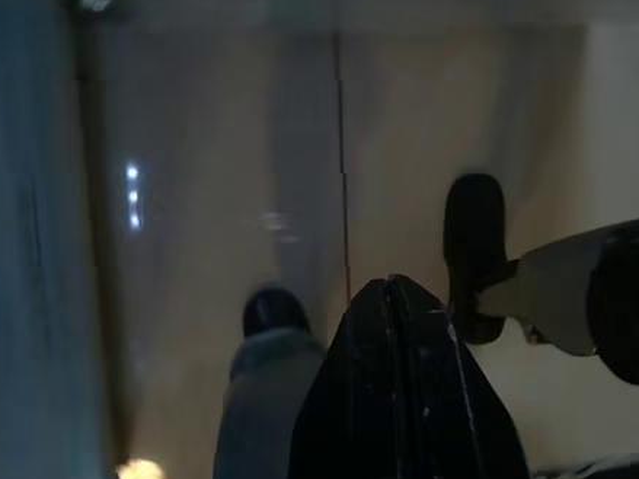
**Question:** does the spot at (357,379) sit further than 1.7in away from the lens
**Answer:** Yes.

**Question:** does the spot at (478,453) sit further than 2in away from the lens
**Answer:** Yes.

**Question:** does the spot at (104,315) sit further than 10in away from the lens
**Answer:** Yes.

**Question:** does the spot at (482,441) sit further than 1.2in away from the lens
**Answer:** Yes.

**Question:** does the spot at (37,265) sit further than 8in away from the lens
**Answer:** Yes.

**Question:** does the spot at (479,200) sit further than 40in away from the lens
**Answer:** No.

